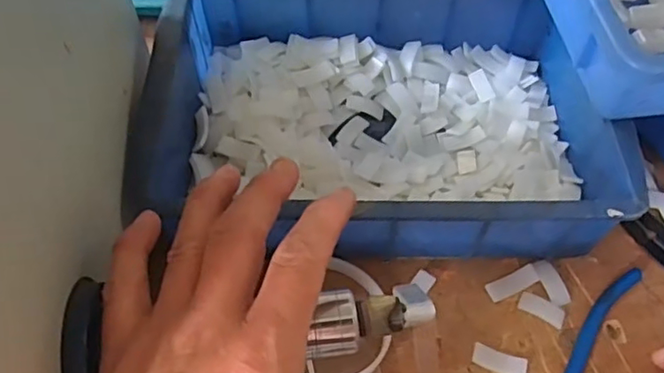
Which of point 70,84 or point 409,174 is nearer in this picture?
point 70,84

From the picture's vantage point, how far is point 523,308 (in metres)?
0.380

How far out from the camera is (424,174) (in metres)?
0.408

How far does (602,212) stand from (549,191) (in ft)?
0.213

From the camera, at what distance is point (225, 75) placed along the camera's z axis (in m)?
0.446

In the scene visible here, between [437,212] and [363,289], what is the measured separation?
0.274 ft

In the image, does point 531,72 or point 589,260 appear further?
point 531,72

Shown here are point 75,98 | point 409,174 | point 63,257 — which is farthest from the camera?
point 409,174

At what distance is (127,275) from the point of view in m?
0.241

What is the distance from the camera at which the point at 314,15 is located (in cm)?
45.3

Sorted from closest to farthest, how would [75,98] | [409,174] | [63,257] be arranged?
[63,257] → [75,98] → [409,174]

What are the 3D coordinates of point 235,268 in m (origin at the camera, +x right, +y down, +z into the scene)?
(-0.036, 0.031, 0.223)

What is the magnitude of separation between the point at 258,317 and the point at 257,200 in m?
0.052

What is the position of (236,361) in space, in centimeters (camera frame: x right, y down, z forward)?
(-3.2, 5.8, 19.9)

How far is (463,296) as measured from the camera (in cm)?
38.3

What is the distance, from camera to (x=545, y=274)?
38.7 cm

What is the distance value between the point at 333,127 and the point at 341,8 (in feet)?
0.303

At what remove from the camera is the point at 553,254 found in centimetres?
39.0

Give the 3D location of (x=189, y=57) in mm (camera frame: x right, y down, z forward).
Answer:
(-96, -88, 407)

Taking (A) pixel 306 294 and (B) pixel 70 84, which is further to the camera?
(B) pixel 70 84

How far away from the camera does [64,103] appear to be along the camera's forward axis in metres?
0.258

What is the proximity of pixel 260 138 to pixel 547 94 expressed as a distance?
0.223 m

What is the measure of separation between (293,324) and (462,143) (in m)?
0.259
